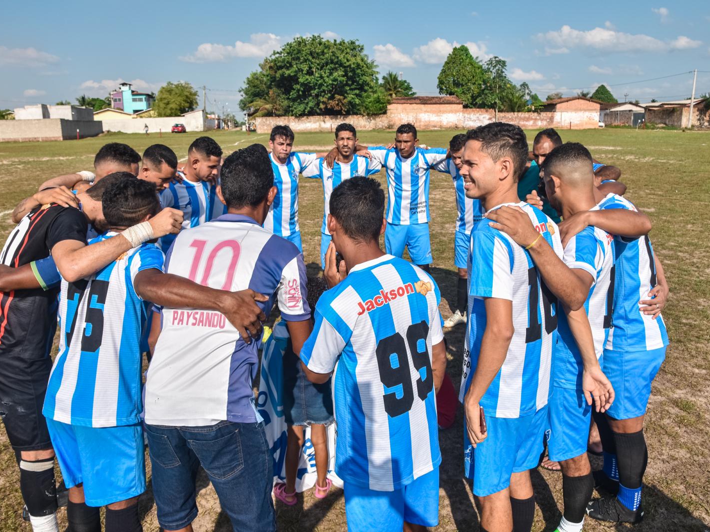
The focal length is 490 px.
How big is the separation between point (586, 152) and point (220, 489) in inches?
115

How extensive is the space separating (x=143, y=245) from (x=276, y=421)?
1.71 m

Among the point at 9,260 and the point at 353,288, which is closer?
the point at 353,288

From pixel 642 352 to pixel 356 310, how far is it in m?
2.24

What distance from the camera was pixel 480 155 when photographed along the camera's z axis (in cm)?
278

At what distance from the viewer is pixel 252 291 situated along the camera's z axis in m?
2.38

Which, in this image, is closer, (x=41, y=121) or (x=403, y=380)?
(x=403, y=380)

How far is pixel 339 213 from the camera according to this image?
2595 mm

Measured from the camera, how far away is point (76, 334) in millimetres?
2696

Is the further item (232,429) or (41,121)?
(41,121)

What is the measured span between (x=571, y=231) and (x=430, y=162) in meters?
4.93

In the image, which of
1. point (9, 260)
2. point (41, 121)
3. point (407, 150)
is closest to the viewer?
point (9, 260)

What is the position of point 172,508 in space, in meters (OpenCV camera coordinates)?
(-0.95, 1.26, 2.54)

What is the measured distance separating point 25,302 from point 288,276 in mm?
1892

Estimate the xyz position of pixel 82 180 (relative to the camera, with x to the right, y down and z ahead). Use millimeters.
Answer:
(-2513, -791, 4517)

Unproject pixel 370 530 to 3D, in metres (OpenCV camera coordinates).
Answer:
(0.08, 1.40, 2.61)

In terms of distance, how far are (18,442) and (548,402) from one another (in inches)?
137

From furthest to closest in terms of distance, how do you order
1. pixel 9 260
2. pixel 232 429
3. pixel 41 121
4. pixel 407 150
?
1. pixel 41 121
2. pixel 407 150
3. pixel 9 260
4. pixel 232 429

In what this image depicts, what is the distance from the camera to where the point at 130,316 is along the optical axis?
2.73 m

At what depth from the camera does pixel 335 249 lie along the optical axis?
10.4 feet

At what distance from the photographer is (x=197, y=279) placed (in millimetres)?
2442

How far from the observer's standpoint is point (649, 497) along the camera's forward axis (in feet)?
12.7

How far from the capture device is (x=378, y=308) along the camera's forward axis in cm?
245
